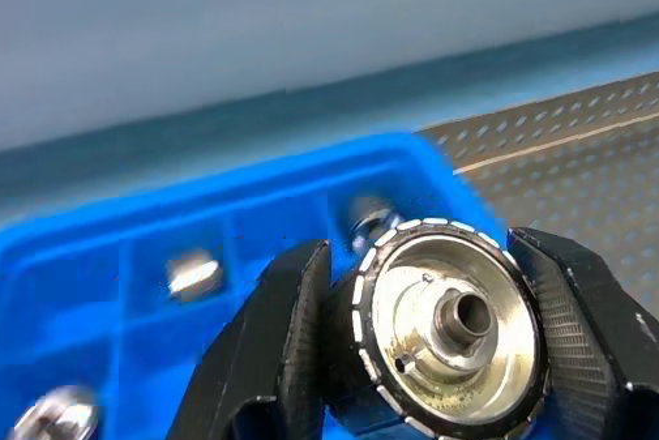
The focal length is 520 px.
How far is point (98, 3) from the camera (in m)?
0.378
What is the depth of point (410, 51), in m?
0.472
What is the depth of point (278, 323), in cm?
7.2
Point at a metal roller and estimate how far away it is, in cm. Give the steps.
Pixel: (437, 366)
Opposite edges: (326, 334), (545, 344)
Apparent size = sqrt((545 - 326)^2 + (344 - 334)^2) = 219 px
Physical size: about 3.6 cm
Distance from the camera = focal length * physical size / apparent size = 520 * 3.6 / 219 = 8.5 cm
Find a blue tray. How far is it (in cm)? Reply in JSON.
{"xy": [63, 303], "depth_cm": 24.5}
